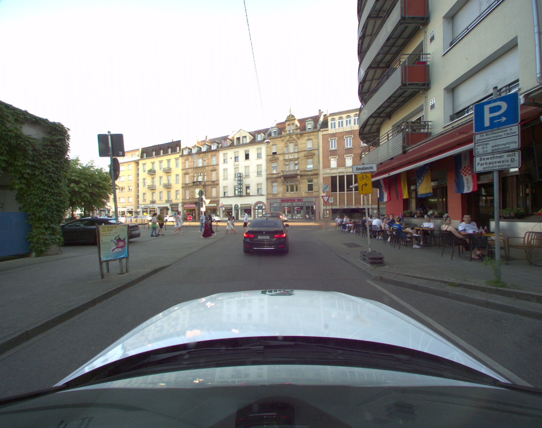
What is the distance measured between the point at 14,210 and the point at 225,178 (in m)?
38.2

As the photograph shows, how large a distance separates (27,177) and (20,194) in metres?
1.01

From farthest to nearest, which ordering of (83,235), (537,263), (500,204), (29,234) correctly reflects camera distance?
(83,235) > (29,234) > (500,204) > (537,263)

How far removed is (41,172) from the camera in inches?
286

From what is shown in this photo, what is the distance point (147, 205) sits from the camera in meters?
54.7

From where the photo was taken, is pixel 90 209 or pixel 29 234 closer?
pixel 29 234

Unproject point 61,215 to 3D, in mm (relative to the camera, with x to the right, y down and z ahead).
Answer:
(-8532, 102, 8116)

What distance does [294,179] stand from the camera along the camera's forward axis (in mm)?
39183

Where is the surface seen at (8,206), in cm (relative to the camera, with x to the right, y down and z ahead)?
(-994, -24, 757)

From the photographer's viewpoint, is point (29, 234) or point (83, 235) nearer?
point (29, 234)

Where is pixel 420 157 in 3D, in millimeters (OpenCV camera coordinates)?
(6552, -2451, 9130)

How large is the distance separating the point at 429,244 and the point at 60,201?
49.3ft

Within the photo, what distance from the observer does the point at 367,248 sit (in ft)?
27.8

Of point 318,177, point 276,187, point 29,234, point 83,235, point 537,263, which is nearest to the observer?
point 537,263

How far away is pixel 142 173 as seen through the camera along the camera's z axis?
183 feet

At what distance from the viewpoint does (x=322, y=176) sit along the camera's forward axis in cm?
3719

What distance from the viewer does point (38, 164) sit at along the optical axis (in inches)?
283

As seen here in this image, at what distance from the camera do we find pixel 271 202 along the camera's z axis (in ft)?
135

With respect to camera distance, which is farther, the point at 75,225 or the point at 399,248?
the point at 75,225

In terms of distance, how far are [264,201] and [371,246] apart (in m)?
33.6

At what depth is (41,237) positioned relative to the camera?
7.32m

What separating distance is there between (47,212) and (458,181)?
15092mm

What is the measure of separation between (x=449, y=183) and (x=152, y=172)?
6039 cm
